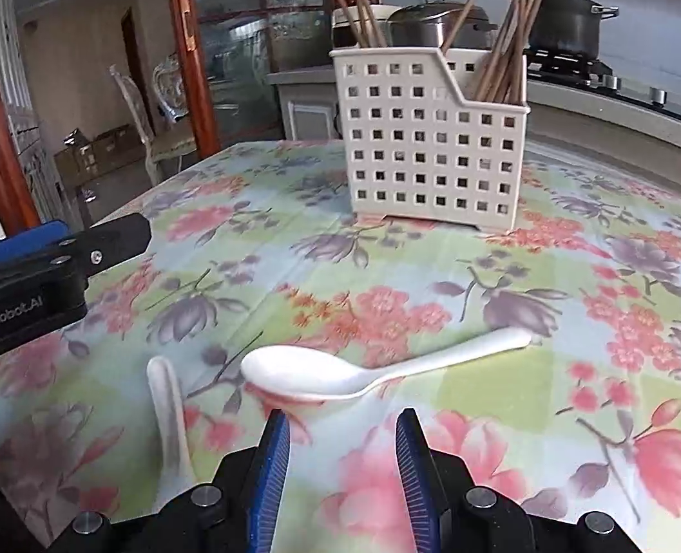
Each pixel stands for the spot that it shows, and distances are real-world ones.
Pixel (100, 134) and pixel (167, 125) are 2430 millimetres apart.
In camera coordinates, pixel (511, 515) has a depth of 64 millimetres.
The picture puts pixel (8, 412) at a depth of 192 millimetres.
Pixel (143, 540) lies at roughly 61 millimetres from the camera.
From the viewpoint of this photo, pixel (167, 125) is 3209 millimetres away.
Straight-line distance, pixel (95, 131) to pixel (143, 540): 6076 millimetres.
